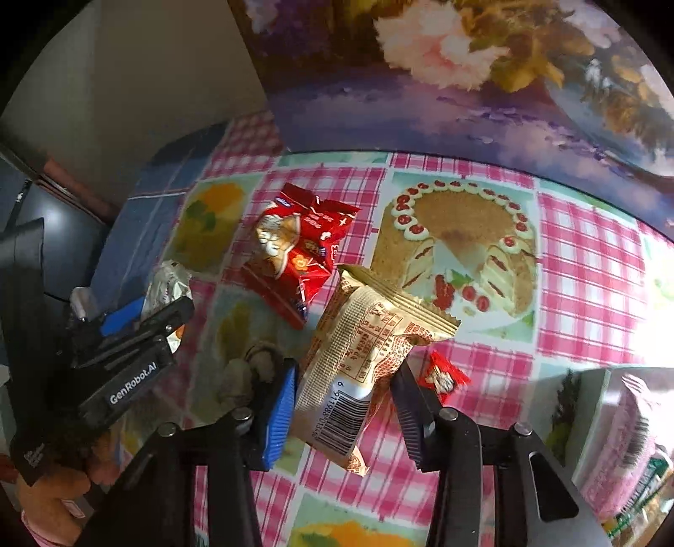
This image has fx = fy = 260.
which of the tan packet near (x=362, y=358) and the spot at pixel (x=341, y=234) does the camera see from farther away
The spot at pixel (x=341, y=234).
Depth estimate for the spot at pixel (x=426, y=464), please. Report lengths in inches.
2.5 inches.
the spot at pixel (x=177, y=385) vs the spot at pixel (x=526, y=454), which is further away
The spot at pixel (x=177, y=385).
